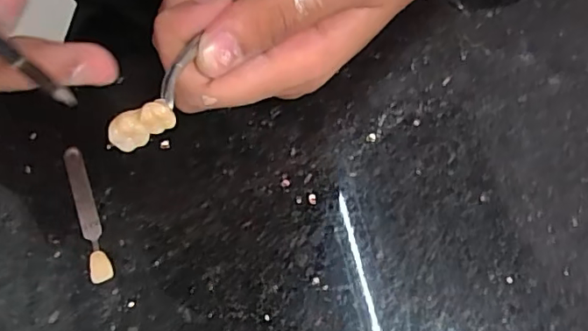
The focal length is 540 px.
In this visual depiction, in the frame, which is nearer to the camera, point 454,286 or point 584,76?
point 454,286

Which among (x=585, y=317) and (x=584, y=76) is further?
(x=584, y=76)

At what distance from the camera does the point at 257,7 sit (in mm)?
169

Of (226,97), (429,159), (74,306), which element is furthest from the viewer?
(429,159)

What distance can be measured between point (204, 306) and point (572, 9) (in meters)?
0.21

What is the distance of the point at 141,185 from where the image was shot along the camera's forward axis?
0.710 ft

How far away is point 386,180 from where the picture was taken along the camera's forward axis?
0.22 metres

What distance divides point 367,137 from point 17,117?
0.14 meters

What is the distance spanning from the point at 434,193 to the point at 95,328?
0.457 feet

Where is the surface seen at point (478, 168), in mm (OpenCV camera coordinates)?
(75, 1, 222)

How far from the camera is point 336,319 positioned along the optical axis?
201 mm

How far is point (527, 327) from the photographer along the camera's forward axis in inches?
7.93

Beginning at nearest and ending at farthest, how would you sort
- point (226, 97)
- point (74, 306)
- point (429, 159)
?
1. point (226, 97)
2. point (74, 306)
3. point (429, 159)

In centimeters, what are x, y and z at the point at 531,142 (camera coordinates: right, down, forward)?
(9.9, -1.0, 22.7)

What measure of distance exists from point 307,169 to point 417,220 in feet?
0.16

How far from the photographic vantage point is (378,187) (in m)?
0.22

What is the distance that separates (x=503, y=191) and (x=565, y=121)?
1.72 inches

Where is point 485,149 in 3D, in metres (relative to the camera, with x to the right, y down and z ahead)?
(0.080, -0.007, 0.225)

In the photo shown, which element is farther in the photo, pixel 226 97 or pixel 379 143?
pixel 379 143

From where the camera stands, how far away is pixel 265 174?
0.22 meters

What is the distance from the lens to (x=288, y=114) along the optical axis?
0.23 m

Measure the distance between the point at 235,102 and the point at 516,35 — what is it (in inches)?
5.58

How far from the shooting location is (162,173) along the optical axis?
8.61 inches
